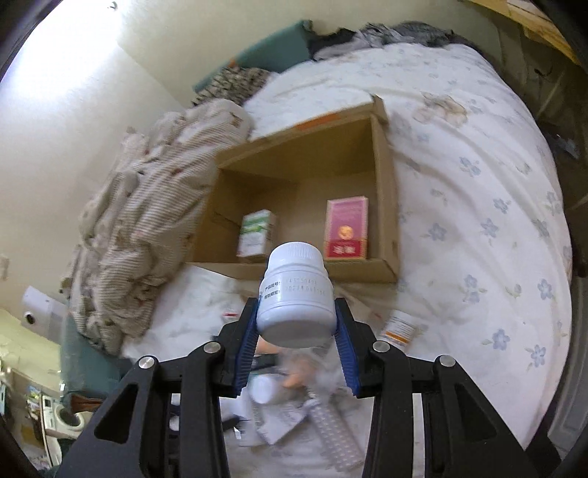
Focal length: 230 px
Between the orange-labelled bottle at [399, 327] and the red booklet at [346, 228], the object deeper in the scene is the red booklet.
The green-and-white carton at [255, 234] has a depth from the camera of 36.3 cm.
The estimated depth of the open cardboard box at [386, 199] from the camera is 20.7 cm.
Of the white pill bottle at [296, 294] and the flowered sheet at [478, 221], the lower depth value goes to the white pill bottle.
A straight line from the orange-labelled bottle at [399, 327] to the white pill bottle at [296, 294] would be 15.8 cm long.
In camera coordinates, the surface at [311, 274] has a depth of 11.2 cm.
